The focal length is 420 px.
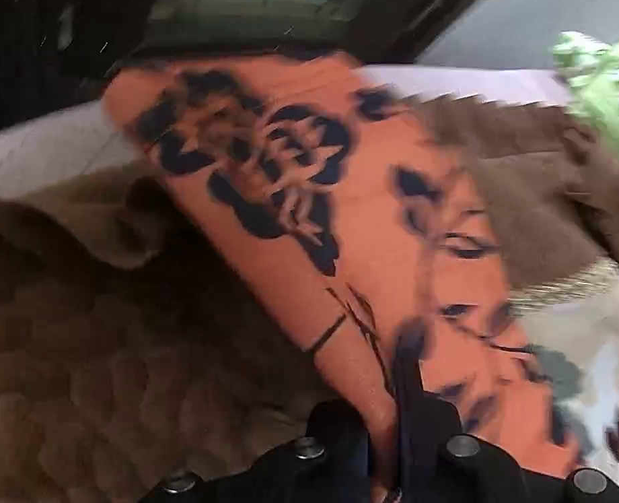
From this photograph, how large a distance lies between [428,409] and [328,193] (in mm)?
77

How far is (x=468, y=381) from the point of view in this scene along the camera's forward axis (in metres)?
0.15

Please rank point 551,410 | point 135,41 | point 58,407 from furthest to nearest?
point 135,41 → point 551,410 → point 58,407

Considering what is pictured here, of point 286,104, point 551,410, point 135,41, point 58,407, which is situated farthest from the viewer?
point 135,41

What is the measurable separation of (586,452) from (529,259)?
130mm

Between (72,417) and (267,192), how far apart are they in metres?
0.08

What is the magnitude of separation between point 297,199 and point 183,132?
0.04 m

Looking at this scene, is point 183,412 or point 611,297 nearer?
point 183,412

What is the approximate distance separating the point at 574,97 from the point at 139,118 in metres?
0.39

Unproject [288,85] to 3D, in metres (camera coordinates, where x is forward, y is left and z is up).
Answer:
(0.144, 0.009, 0.061)

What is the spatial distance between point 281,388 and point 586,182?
23.2 cm

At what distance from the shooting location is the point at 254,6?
0.53m

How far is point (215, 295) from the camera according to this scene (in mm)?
119

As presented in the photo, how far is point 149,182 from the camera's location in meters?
0.11

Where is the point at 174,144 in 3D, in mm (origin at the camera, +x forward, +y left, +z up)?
(98, 34, 26)

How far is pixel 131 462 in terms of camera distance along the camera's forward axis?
0.291 feet

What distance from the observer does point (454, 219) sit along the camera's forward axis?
0.16 m

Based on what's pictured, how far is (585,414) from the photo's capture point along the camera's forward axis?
19.1cm

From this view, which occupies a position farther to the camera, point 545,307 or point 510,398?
point 545,307

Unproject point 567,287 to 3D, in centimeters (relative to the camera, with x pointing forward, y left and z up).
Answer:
(17.5, -12.6, -1.8)

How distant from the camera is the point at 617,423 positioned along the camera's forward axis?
20.2 cm

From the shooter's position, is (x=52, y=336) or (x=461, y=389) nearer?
(x=52, y=336)

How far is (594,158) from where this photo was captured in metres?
0.23
